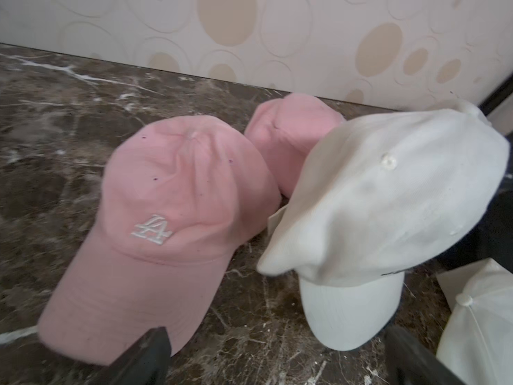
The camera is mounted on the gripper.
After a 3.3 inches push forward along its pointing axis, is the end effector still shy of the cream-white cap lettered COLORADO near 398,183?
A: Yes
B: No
B: No
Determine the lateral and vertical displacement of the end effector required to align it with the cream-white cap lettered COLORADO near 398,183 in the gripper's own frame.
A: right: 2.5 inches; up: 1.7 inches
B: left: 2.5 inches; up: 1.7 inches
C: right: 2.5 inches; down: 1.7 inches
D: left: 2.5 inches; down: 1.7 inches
A: right: 2.5 inches; up: 1.7 inches
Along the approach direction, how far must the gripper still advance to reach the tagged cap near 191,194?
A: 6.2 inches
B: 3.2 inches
A: 6.2 inches
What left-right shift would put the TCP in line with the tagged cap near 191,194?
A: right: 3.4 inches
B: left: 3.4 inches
B: left: 3.4 inches
